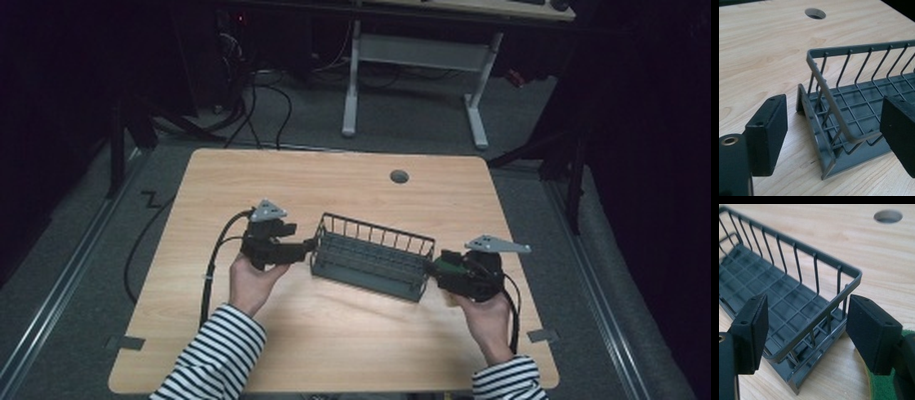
[request] More than 4.3 cm between the camera and the spot at pixel (745, 336)?
A. Yes B. No
[reply] A. Yes
[request] How much distance lies between the spot at pixel (783, 321) and the spot at pixel (864, 238), point to point?
A. 21.6 cm B. 11.3 cm C. 3.1 cm D. 5.9 cm
[reply] A. 21.6 cm
[request] Estimate how far from the lens the spot at pixel (876, 258) is.
A. 29.2 cm B. 41.0 cm
[reply] A. 29.2 cm
[request] Let me know the depth of the spot at pixel (772, 277).
A. 62.4 cm B. 39.7 cm C. 16.1 cm D. 25.3 cm
[reply] D. 25.3 cm
[request] Estimate depth: the spot at pixel (864, 238).
A. 32.4 cm B. 19.8 cm
[reply] A. 32.4 cm
